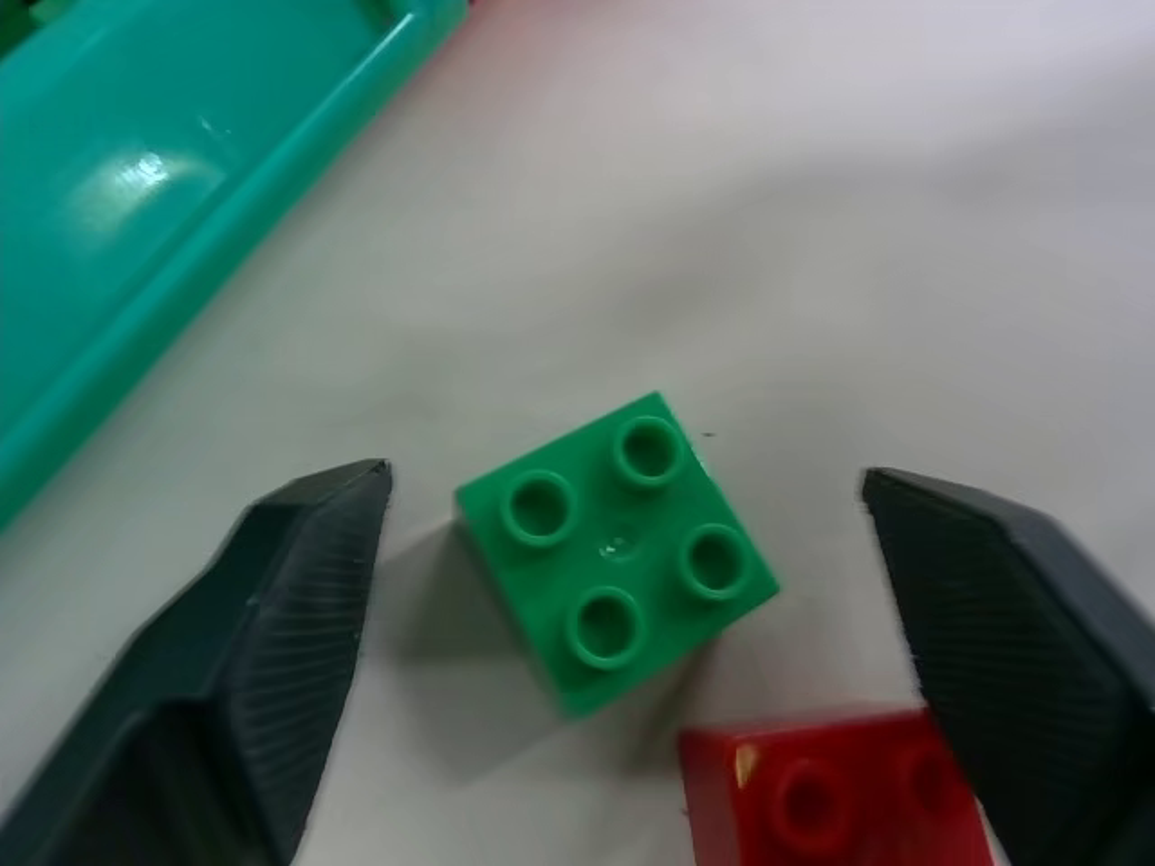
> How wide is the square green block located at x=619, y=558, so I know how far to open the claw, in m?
Around 0.033 m across.
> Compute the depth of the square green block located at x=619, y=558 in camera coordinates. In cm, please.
About 9.4 cm from the camera.
